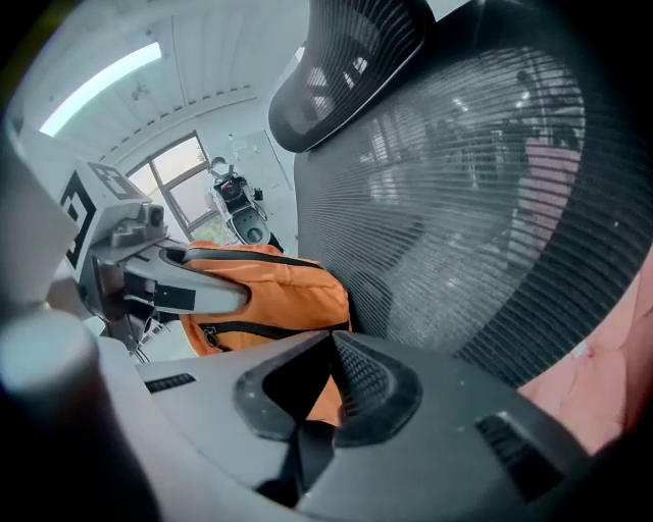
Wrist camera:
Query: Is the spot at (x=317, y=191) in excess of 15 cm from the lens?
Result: yes
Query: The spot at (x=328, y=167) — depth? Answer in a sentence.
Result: Seen from the camera, the spot at (x=328, y=167) lies at a depth of 23.9 cm.
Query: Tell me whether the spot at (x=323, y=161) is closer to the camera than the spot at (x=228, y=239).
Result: yes
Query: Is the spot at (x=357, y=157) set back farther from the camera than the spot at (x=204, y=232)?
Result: no
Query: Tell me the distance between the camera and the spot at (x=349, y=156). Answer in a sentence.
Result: In this image, the depth of the spot at (x=349, y=156) is roughly 18.8 cm.
